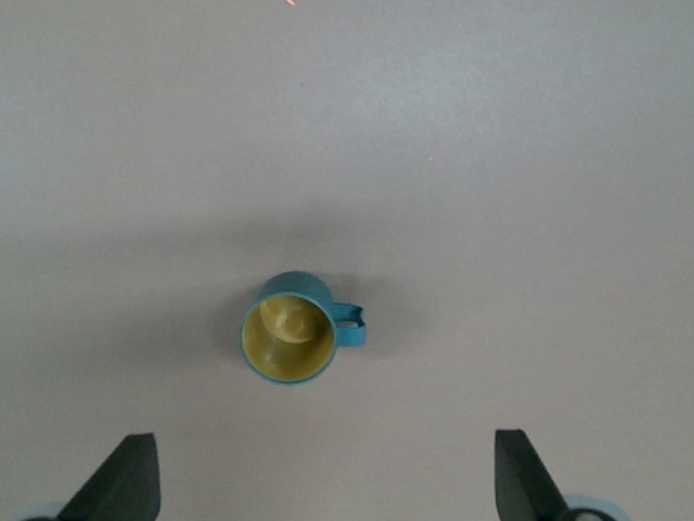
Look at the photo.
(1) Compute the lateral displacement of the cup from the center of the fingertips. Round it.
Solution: 6 centimetres to the left
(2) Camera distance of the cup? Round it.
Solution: 57 centimetres
